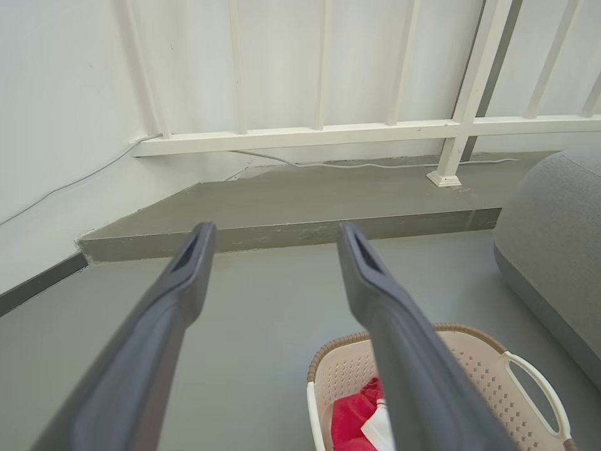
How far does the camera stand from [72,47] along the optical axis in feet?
1.65

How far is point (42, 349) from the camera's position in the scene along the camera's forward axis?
52.6 centimetres

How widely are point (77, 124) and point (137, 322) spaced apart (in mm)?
682

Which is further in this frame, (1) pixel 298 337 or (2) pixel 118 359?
(1) pixel 298 337

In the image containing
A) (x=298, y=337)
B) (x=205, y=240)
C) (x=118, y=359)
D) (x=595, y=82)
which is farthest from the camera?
(x=595, y=82)

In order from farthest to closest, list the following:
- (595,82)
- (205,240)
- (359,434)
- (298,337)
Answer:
(595,82)
(298,337)
(359,434)
(205,240)

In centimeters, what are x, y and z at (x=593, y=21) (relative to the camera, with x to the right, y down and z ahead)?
(75.6, -52.3, 79.9)

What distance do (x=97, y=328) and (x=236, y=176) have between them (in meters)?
0.56

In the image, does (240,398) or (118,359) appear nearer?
(118,359)

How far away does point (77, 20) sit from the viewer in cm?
49.0

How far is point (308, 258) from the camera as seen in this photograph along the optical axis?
76.1cm

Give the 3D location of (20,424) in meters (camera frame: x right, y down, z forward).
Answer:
(-0.446, 0.322, 0.428)

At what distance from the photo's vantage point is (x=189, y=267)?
0.280ft

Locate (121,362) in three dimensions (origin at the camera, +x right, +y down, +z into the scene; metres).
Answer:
(-0.036, 0.028, 0.059)

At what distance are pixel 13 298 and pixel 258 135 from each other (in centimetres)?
65.8

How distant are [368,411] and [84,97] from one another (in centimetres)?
74.6

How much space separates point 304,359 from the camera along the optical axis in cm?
56.0

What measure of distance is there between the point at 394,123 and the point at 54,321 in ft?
2.95

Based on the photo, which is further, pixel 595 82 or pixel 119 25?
pixel 595 82

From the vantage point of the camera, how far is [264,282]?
696mm

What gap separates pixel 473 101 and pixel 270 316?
716 mm

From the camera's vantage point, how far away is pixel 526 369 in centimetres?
40.8

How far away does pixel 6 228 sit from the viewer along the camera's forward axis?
524 mm
